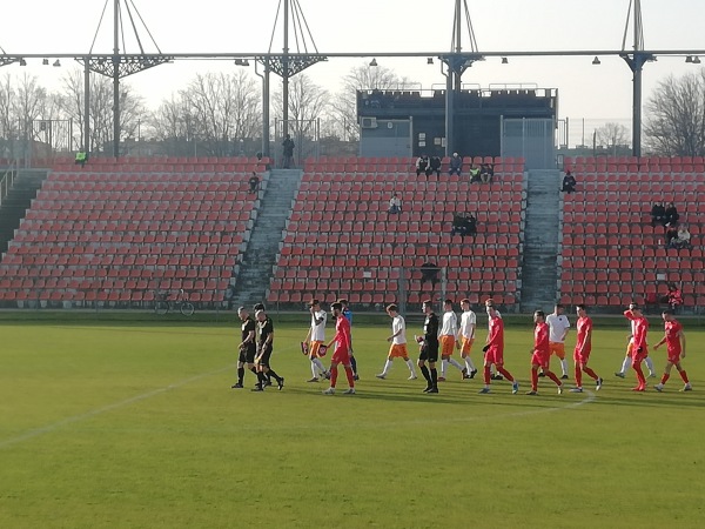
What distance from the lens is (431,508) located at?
1284 centimetres

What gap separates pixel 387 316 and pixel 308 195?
35.3 ft

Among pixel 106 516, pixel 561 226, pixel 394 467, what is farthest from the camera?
pixel 561 226

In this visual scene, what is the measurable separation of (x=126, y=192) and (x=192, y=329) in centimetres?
1817

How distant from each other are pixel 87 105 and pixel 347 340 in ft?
141

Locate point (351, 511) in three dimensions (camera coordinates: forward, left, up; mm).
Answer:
(12664, 7, -2741)

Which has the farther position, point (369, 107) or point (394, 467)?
point (369, 107)

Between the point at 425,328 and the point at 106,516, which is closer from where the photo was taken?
the point at 106,516

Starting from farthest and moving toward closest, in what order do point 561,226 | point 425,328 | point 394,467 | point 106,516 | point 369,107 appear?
point 369,107 > point 561,226 > point 425,328 > point 394,467 > point 106,516

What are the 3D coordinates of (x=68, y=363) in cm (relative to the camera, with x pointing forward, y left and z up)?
(2897, 719, -252)

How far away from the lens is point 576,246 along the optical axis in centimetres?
5209

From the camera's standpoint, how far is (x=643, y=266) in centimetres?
5028

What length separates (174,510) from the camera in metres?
12.7

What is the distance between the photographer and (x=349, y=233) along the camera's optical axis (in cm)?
5412

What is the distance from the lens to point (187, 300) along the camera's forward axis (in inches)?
2008

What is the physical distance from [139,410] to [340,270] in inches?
1244

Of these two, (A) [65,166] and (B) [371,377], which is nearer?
(B) [371,377]

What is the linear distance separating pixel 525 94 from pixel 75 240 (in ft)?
84.0

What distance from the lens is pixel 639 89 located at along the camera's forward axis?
58250 mm

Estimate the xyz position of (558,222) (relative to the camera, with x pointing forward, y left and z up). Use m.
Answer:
(54.44, -9.82, 1.99)

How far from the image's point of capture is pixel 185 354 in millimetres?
31938

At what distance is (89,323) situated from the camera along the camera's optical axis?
4631 cm

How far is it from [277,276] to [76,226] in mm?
11418
